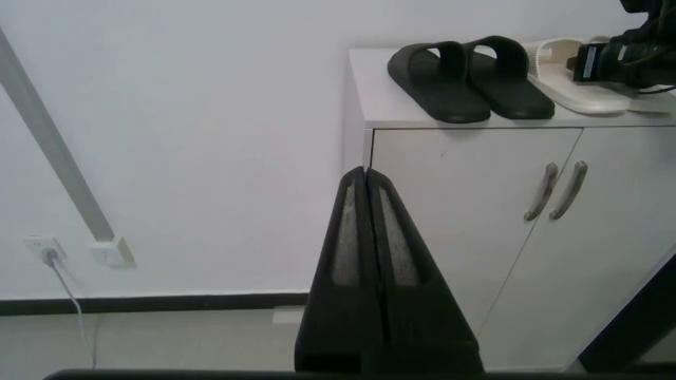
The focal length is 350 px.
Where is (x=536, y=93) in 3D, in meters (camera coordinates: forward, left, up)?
(0.334, -0.200, 0.098)

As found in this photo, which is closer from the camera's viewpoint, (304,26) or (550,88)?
(550,88)

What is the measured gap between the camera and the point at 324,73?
0.51m

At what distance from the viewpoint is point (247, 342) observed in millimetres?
792

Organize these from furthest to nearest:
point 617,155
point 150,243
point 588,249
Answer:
point 150,243, point 588,249, point 617,155

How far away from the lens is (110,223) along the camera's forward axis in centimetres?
66.6

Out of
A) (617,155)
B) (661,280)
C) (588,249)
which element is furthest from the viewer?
(661,280)

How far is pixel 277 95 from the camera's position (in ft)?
1.74

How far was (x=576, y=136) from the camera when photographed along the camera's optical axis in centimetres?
33.1

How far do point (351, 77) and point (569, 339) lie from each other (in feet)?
1.87

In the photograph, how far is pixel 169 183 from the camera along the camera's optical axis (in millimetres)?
615

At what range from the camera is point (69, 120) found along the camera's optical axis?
53.9 cm

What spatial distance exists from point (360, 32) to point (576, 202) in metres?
0.35

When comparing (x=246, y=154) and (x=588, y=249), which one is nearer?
(x=588, y=249)

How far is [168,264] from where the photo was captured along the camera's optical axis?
744mm

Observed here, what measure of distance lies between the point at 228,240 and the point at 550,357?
0.65 meters

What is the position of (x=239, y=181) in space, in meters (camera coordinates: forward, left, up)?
(0.621, 0.169, 0.022)

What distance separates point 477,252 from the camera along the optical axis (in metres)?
0.43

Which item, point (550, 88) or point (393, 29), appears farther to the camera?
point (393, 29)

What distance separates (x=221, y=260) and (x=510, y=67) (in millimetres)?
640

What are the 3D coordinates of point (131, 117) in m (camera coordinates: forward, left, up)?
(0.539, 0.316, 0.118)

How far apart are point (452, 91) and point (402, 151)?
81 mm

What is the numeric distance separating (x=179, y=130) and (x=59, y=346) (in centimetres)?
61.6
